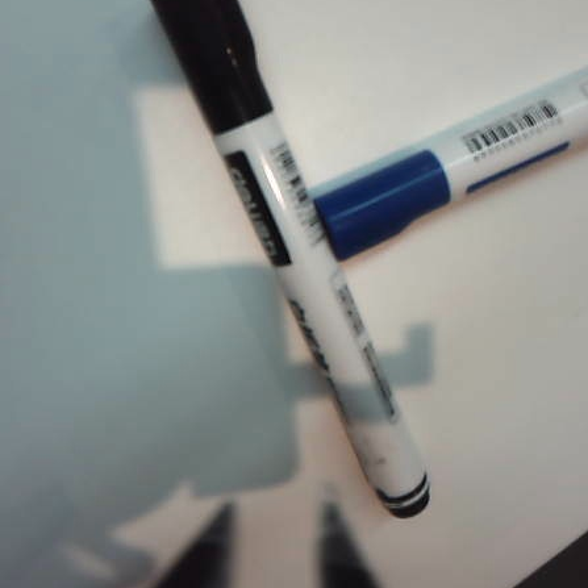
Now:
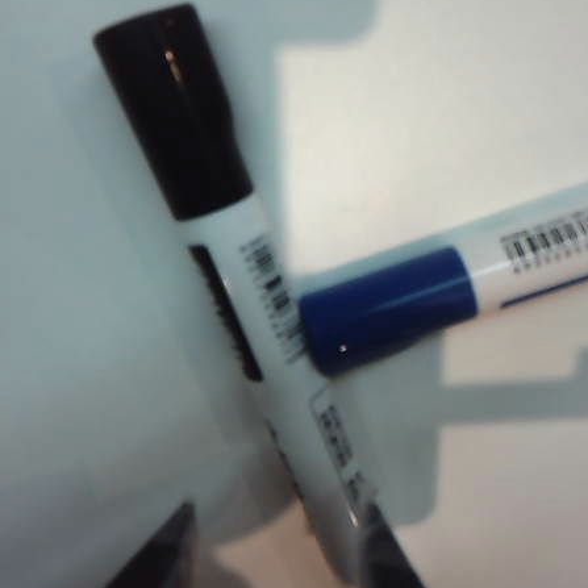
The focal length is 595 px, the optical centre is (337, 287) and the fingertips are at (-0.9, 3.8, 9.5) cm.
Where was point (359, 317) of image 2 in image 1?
[362, 208]
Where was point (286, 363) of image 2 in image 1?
[309, 247]
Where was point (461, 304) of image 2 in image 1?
[438, 191]
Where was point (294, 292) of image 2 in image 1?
[310, 192]
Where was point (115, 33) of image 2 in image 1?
out of view
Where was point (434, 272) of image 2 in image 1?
[416, 167]
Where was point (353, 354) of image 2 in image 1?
[360, 241]
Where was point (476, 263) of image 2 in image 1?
[447, 158]
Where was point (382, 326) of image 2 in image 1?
[380, 214]
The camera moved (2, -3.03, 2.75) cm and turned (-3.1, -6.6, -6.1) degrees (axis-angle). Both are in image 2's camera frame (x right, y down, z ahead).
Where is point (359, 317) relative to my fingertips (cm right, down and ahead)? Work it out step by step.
In image 1: (362, 208)
Lens distortion: small
Corrected for the turn = (362, 208) rotated by (3.1, 6.6, 6.1) degrees = (442, 181)
Disparity in y = 181 - 317 = -136 px
Pixels from centre = 181 - 287 = -106 px
Depth = (focal length × move down - pixels from centre × move ahead) / disparity = (595 × (-3.03) - (-106) × 2.75) / (-136) = (-1802.85 - (-291.5)) / (-136) = -1511.35 / (-136) = 11.1 cm
Right of the camera = (x - centre x) × depth / focal length = (359 - 337) × 11.1 / 595 = 0.4 cm
Down from the camera = (y - centre y) × depth / focal length = (317 - 287) × 11.1 / 595 = 0.6 cm
Offset = (right, down, depth) - fingertips = (0.4, 0.6, 11.1) - (-0.9, 3.8, 9.5) = (1.3, -3.2, 1.6) cm
Between the fingers? no
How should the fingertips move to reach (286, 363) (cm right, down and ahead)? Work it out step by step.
In image 1: (309, 247)
Lens distortion: small
Corrected for the turn = (309, 247) rotated by (3.1, 6.6, 6.1) degrees = (384, 215)
Disparity in y = 215 - 363 = -148 px
Pixels from centre = 215 - 287 = -72 px
Depth = (focal length × move down - pixels from centre × move ahead) / disparity = (595 × (-3.03) - (-72) × 2.75) / (-148) = (-1802.85 - (-198)) / (-148) = -1604.85 / (-148) = 10.8 cm
Right of the camera = (x - centre x) × depth / focal length = (286 - 337) × 10.8 / 595 = -0.9 cm
Down from the camera = (y - centre y) × depth / focal length = (363 - 287) × 10.8 / 595 = 1.4 cm
Offset = (right, down, depth) - fingertips = (-0.9, 1.4, 10.8) - (-0.9, 3.8, 9.5) = (0.0, -2.4, 1.3) cm
Between the fingers? no
